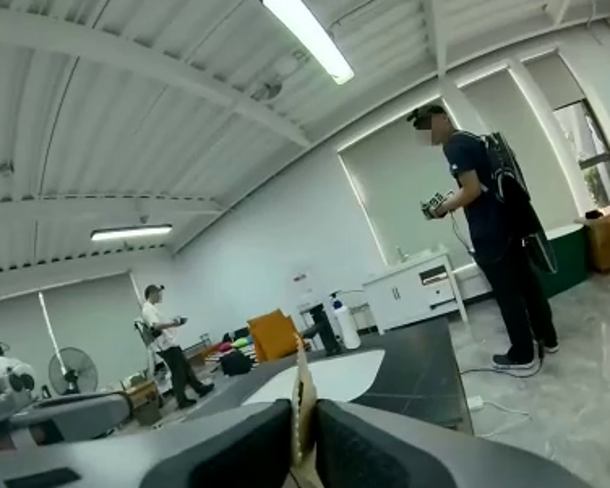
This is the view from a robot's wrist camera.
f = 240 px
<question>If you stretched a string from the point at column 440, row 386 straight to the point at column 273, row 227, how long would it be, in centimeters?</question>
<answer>Taking depth into account, the point at column 440, row 386 and the point at column 273, row 227 are 364cm apart.</answer>
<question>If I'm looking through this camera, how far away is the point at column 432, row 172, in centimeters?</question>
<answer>The point at column 432, row 172 is at a depth of 289cm.</answer>
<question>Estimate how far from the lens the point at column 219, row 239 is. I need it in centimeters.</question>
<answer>Seen from the camera, the point at column 219, row 239 lies at a depth of 442cm.</answer>
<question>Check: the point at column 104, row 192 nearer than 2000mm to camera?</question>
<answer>No.</answer>
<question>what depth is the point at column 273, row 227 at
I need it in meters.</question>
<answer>The distance between the lens and the point at column 273, row 227 is 3.90m.</answer>
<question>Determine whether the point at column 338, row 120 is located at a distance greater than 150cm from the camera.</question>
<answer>Yes.</answer>
